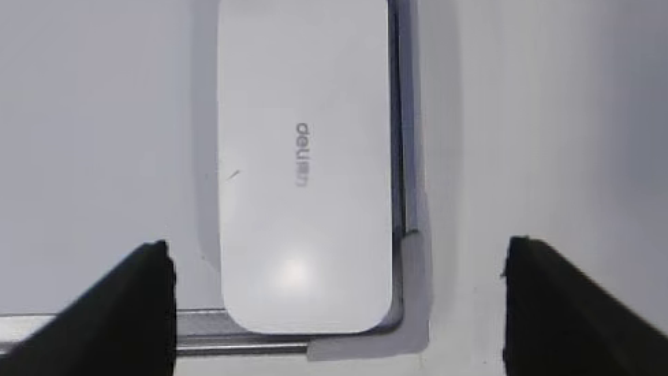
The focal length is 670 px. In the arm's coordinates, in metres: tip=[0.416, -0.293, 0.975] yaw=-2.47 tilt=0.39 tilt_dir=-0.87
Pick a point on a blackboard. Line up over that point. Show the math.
Blackboard: pixel (68, 112)
Spot straight below the gripper: (334, 203)
Offset right in the image ≈ -0.107 m
Offset up in the image ≈ 0.033 m
Image right, in the arm's axes = (cos(yaw), sin(yaw)) = (cos(-2.47), sin(-2.47)) = (-0.783, -0.622)
Image up, in the arm's axes = (-sin(yaw), cos(yaw)) = (0.622, -0.783)
Move = offset right × image right + offset up × image up = -0.107 × (-0.783, -0.622) + 0.033 × (0.622, -0.783) = (0.104, 0.041) m
New position = tip + move = (0.416, -0.293) + (0.104, 0.041) = (0.520, -0.252) m
Distance to move = √(0.104² + 0.041²) = 0.112 m
Lined up to begin with (within 0.02 m)? 0.112 ≥ 0.02, so no
